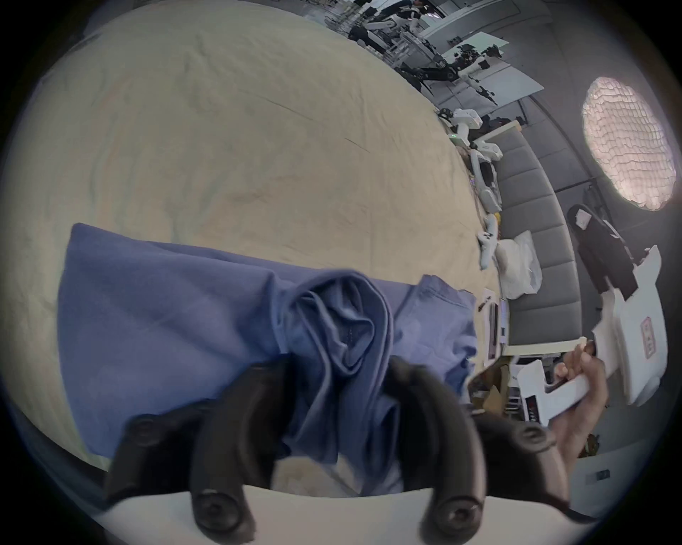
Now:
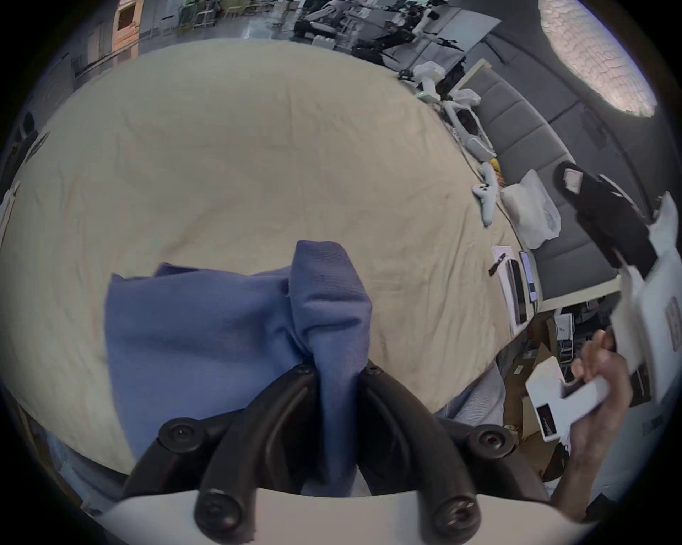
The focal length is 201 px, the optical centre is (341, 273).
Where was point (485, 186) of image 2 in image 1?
[488, 235]
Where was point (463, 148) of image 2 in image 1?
[476, 196]
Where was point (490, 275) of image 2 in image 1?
[478, 311]
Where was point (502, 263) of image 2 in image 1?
[487, 304]
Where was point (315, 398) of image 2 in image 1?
on the gripper
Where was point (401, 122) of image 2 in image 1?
[438, 158]
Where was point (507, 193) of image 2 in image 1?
[501, 245]
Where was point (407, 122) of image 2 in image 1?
[442, 159]
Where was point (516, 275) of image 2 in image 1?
[494, 317]
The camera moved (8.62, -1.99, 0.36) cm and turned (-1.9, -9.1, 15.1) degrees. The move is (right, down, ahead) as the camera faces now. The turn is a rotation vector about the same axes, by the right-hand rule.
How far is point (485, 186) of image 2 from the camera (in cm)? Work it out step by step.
Same point in image 1: (488, 235)
Lens distortion: too large to triangulate
Depth by eye ~ 40.5 cm
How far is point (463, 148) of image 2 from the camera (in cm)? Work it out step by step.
Same point in image 1: (476, 196)
Lens distortion: too large to triangulate
Depth by eye ~ 51.0 cm
